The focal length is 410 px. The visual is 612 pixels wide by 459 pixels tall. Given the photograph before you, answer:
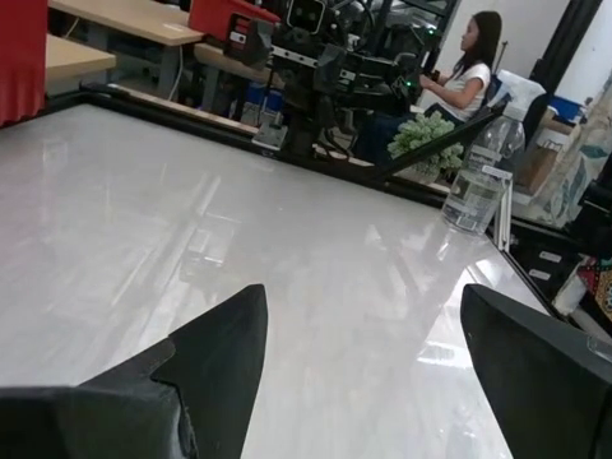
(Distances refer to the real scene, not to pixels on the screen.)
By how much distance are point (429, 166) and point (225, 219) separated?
0.475m

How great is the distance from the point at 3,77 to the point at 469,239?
0.697 meters

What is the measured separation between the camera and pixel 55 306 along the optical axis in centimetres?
30.2

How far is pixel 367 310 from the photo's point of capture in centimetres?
42.3

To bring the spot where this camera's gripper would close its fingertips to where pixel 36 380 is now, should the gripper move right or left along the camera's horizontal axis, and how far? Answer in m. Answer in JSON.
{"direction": "left", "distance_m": 0.175}

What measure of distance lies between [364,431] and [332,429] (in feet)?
0.079

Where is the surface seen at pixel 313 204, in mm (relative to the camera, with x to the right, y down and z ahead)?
(12, -38, 634)

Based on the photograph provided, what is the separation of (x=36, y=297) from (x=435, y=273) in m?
0.441

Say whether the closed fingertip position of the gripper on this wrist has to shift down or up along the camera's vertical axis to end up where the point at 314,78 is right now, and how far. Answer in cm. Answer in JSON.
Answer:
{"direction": "up", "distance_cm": 22.8}

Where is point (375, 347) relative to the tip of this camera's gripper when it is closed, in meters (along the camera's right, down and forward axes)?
(0.048, 0.088, 0.265)

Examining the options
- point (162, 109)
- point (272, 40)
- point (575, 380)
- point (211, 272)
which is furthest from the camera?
point (162, 109)

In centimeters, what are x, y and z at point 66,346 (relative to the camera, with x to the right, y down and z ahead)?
(-15.7, 7.7, 27.7)

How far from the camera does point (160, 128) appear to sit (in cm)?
74.4

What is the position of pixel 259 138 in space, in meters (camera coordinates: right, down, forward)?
(-0.085, -0.169, 0.774)

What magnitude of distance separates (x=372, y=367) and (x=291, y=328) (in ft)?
0.256

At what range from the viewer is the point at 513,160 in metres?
0.693

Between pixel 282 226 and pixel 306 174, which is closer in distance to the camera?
pixel 282 226

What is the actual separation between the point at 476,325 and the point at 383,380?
0.265m

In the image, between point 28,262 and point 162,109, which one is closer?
point 28,262

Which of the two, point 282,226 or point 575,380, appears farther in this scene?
point 282,226

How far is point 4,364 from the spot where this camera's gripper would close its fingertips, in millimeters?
250

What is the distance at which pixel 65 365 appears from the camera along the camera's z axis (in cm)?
26.4

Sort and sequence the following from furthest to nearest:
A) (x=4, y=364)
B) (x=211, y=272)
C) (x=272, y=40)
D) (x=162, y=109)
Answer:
(x=162, y=109) → (x=272, y=40) → (x=211, y=272) → (x=4, y=364)

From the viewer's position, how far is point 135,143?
0.638 metres

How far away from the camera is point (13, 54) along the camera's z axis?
0.489 m

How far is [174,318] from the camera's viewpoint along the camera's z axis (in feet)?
1.085

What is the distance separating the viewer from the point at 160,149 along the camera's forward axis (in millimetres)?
643
